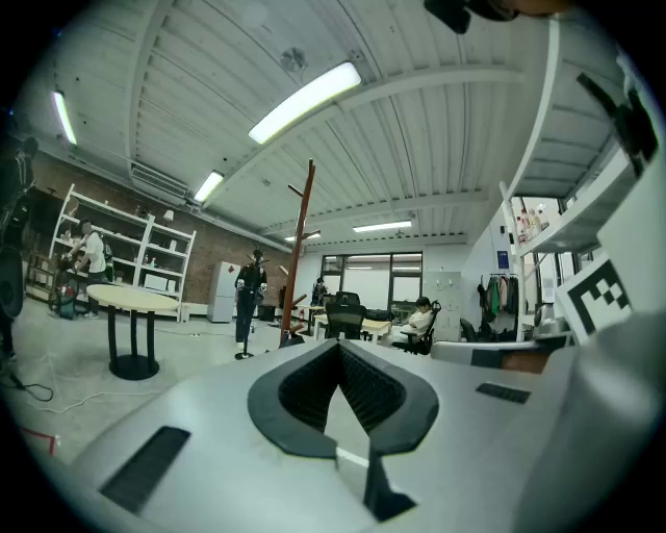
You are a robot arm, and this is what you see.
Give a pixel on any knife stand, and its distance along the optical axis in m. The camera can't see the knife stand from here.
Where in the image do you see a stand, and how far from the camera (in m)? (298, 250), 0.62 m
